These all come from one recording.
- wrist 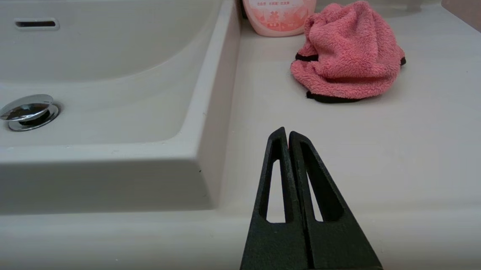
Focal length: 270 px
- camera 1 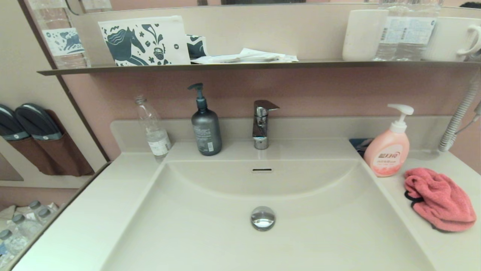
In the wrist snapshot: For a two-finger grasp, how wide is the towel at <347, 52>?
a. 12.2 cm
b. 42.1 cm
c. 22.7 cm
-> a. 12.2 cm
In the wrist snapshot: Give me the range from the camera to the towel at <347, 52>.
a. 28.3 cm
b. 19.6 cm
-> a. 28.3 cm
